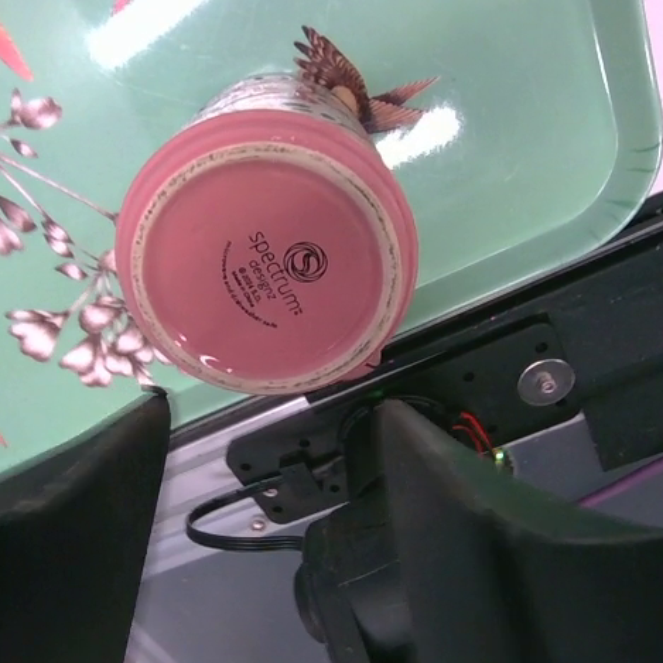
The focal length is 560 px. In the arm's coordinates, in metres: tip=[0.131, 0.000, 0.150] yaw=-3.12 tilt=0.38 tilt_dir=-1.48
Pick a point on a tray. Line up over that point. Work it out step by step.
Tray: pixel (530, 161)
Spot straight below the gripper: (277, 369)
Gap right in the image: about 0.106 m
Gap up in the image: about 0.040 m
Image right, in the arm's axes = (cos(yaw), sin(yaw)) = (cos(-3.12), sin(-3.12)) = (-1.000, -0.022)
Image up, in the arm's axes = (-sin(yaw), cos(yaw)) = (0.022, -1.000)
Move = gap right * image right + gap up * image up = 0.106 * (-1.000, -0.022) + 0.040 * (0.022, -1.000) = (-0.105, -0.042) m
Target = tip + move = (0.131, 0.000) + (-0.105, -0.042) = (0.026, -0.042) m
Length of the move = sqrt((-0.105)^2 + (-0.042)^2) = 0.113 m
Lined up to begin with (within 0.02 m)? 0.113 >= 0.02, so no
